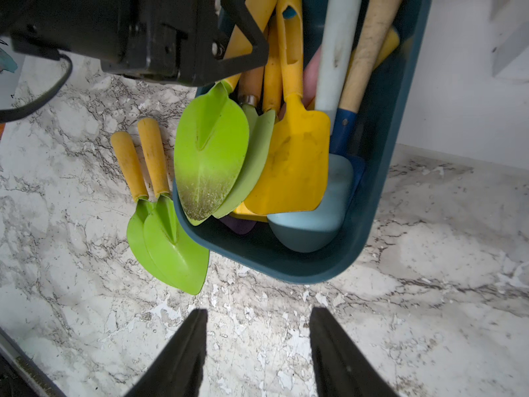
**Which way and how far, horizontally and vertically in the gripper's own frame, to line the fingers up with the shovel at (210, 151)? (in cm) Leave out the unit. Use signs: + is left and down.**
3.1, -4.4

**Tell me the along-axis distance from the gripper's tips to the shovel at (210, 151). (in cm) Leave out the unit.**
9.4

